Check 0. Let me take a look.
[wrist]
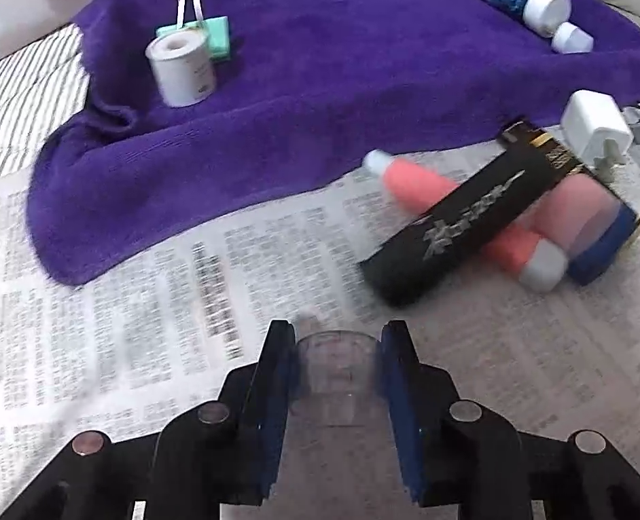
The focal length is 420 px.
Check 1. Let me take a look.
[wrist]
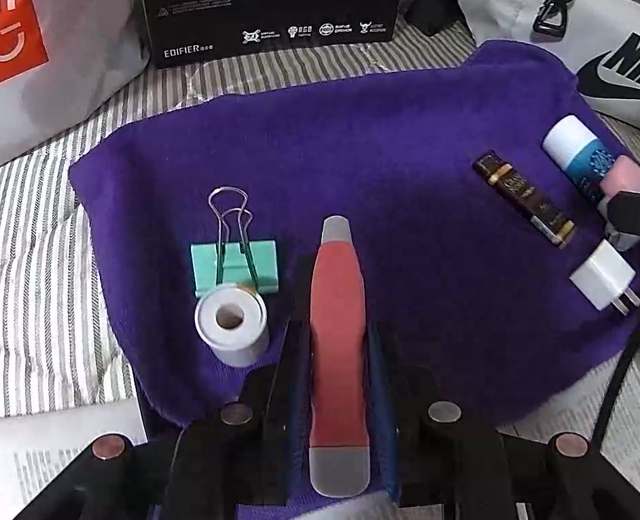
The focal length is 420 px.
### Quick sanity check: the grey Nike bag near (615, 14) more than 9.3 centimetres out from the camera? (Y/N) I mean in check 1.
Y

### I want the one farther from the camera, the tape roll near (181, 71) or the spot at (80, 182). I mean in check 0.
The tape roll near (181, 71)

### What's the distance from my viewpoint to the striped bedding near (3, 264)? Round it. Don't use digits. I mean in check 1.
Twenty-one centimetres

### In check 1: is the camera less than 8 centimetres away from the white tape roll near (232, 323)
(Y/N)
N

